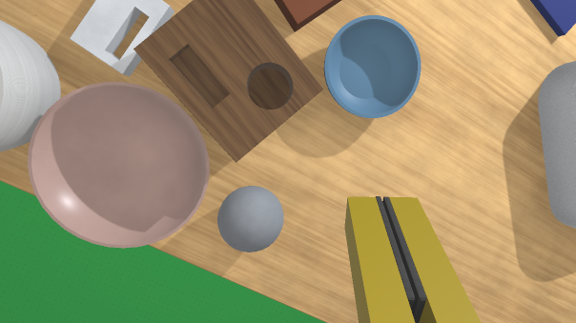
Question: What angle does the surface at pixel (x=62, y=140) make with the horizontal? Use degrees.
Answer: 46

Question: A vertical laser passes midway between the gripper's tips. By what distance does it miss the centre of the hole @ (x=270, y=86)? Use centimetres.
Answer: 6

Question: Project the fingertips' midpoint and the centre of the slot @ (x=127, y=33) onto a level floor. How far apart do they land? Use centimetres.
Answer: 20

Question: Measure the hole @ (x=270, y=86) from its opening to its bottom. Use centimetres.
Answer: 3

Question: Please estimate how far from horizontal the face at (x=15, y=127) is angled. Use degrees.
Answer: 88

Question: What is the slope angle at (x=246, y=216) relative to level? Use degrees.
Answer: 23

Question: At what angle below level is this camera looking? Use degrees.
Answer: 80

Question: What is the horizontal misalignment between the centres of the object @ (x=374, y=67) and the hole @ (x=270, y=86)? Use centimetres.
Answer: 11

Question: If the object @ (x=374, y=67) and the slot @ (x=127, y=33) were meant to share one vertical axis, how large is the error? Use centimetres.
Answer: 24

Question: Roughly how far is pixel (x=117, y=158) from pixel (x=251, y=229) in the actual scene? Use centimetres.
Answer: 16

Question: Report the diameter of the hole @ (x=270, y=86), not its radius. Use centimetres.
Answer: 4

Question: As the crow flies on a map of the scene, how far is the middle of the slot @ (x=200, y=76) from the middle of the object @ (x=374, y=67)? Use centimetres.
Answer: 17

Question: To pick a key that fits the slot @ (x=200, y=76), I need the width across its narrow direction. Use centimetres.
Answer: 2

